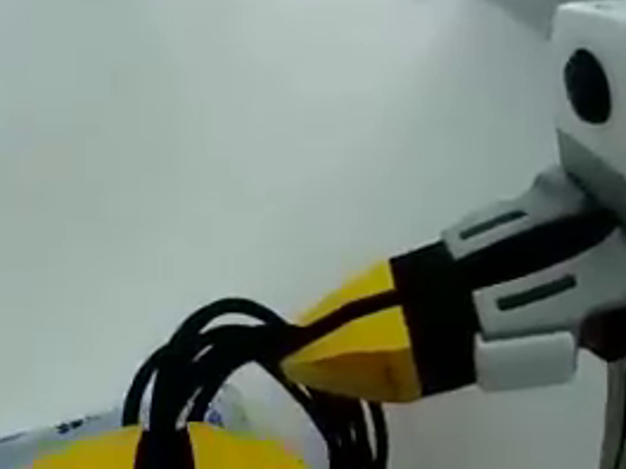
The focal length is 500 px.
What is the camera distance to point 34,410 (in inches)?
8.41

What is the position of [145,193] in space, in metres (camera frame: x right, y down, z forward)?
(-0.118, -0.030, 0.342)

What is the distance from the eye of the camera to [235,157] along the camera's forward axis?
16.07 inches

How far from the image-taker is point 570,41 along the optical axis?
137mm

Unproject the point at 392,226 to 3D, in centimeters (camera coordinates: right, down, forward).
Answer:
(7.0, -0.7, 43.4)

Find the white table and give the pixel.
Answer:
(105, 95)

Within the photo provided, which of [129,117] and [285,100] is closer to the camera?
[129,117]

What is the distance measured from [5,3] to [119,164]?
11.65 inches

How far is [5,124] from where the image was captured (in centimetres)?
32.6

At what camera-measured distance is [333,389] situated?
0.539 feet

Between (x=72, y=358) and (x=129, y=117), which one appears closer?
(x=72, y=358)

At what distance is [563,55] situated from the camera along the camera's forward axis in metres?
0.142

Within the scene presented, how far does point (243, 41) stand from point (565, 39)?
0.481m

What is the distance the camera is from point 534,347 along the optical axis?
0.132 m

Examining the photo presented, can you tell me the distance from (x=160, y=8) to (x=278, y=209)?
1.118ft

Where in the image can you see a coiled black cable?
(228,351)

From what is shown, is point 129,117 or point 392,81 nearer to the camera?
point 129,117

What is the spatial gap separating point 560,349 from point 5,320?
0.262 meters

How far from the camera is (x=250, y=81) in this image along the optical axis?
0.500 m
